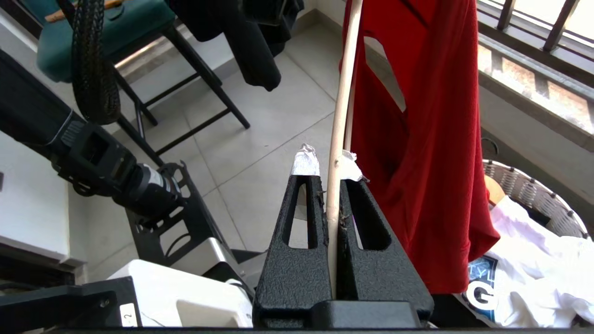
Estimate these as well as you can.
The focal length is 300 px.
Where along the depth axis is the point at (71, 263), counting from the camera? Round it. The point at (71, 263) sits about 116 cm away.
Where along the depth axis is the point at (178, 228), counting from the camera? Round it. The point at (178, 228) sits about 59 cm away.
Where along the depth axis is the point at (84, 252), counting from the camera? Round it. The point at (84, 252) sits about 123 cm away.
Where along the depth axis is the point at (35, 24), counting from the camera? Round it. The point at (35, 24) sits about 112 cm away.
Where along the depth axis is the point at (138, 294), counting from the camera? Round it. The point at (138, 294) sits about 26 cm away.
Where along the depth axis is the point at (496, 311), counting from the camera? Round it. The point at (496, 311) sits about 47 cm away.
